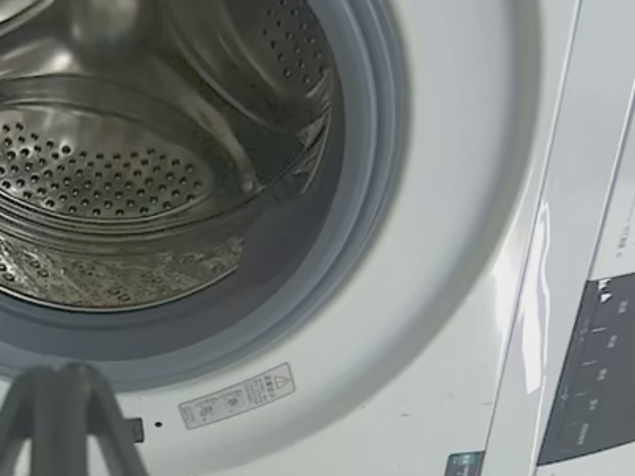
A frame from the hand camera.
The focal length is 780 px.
Of the spot at column 364, row 90 and the spot at column 545, row 402, the more remote from the camera is the spot at column 545, row 402.
The spot at column 574, row 240 is at a depth of 506 millimetres.
Going straight from the spot at column 451, row 142 to the spot at column 85, row 65 covers 454 millimetres.
Between the spot at column 14, row 10 and the spot at column 457, row 290, the distance is 510 millimetres.
From the viewpoint of this photo, the spot at column 457, row 290 is 510 millimetres away.
The distance from the camera to the spot at column 85, row 65 is 787 millimetres.
